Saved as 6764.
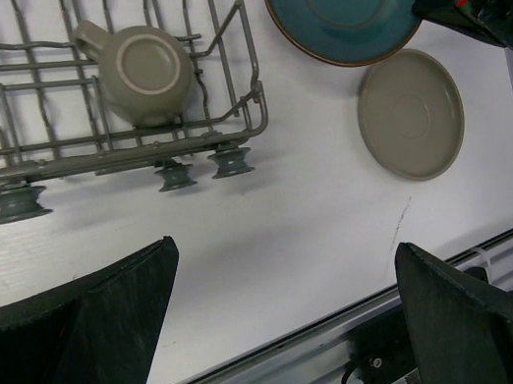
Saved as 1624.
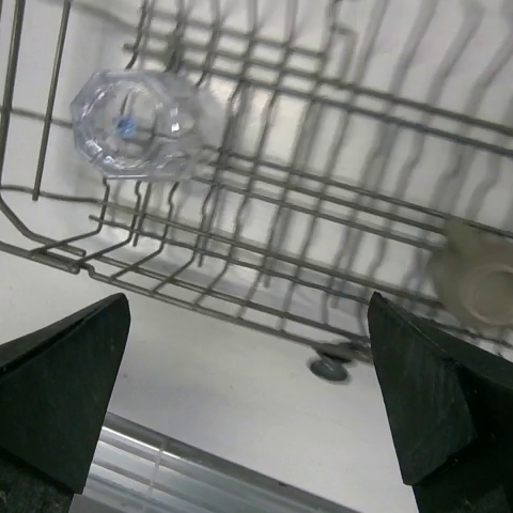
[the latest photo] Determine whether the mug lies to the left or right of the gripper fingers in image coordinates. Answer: right
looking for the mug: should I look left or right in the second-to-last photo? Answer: left
